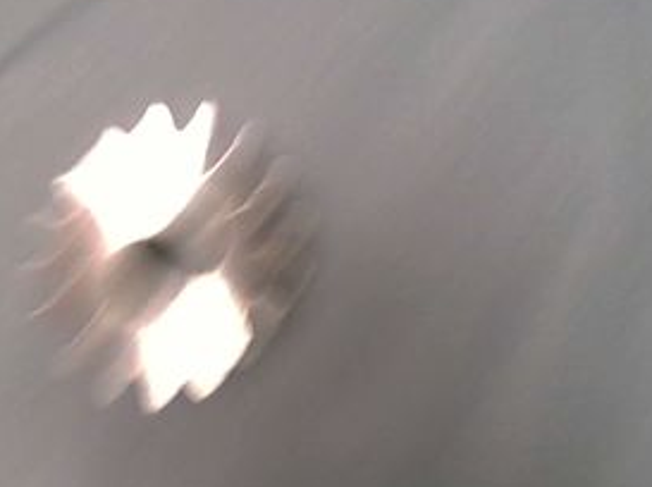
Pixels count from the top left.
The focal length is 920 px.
1. How far from the camera would you say the smaller gear is? (Unit: metres) Roughly is fine.
~0.21 m
2. open gripper how much for the smaller gear? (Unit: metres) Roughly is fine.
~0.07 m
